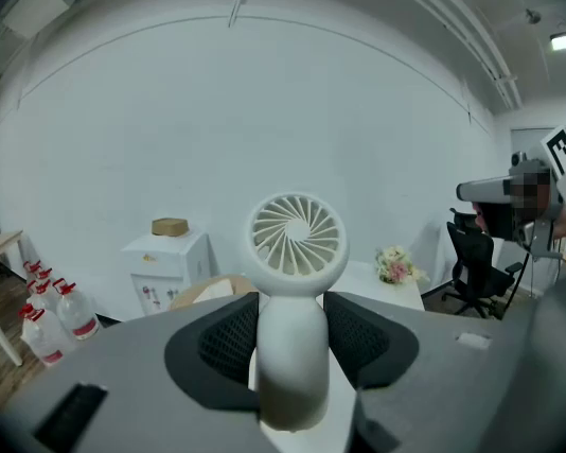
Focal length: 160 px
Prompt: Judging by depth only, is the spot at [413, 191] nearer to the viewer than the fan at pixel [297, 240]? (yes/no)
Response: no

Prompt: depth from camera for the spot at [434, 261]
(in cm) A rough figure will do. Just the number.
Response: 123

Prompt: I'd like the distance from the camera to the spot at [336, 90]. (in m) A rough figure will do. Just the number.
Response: 0.72

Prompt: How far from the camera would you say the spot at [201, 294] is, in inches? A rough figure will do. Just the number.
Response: 13

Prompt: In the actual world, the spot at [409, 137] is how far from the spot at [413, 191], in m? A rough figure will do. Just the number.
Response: 0.41

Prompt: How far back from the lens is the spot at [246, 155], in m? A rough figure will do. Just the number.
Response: 0.76

